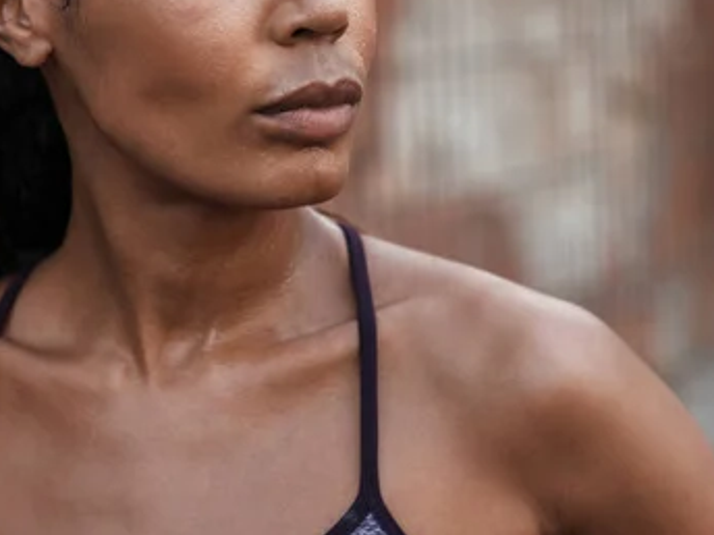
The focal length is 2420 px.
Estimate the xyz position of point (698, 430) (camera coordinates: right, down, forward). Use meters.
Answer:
(0.35, 0.17, 2.48)

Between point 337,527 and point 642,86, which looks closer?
point 337,527

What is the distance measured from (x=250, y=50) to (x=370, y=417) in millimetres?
397

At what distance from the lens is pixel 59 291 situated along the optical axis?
2619 mm

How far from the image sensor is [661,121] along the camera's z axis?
186 inches

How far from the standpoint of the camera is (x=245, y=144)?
7.50 feet

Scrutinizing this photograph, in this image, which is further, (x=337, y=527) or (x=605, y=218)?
(x=605, y=218)

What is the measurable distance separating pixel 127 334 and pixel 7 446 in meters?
0.17

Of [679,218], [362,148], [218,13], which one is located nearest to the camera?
[218,13]

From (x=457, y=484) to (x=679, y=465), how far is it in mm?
229

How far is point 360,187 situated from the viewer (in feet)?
13.0

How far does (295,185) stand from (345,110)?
9cm

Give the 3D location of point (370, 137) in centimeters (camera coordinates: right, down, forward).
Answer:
(2, -22, 401)

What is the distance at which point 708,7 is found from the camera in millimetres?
4767

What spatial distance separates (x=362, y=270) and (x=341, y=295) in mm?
34

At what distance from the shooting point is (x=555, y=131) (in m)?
4.38

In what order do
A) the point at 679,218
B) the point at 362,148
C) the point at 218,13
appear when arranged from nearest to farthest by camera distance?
the point at 218,13
the point at 362,148
the point at 679,218

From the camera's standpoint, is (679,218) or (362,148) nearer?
(362,148)

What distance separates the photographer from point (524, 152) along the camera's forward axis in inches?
168

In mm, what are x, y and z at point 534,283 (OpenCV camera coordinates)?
(325, 29, 4422)

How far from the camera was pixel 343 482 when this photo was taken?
7.85ft

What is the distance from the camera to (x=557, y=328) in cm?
242

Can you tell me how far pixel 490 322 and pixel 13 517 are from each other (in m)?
0.52
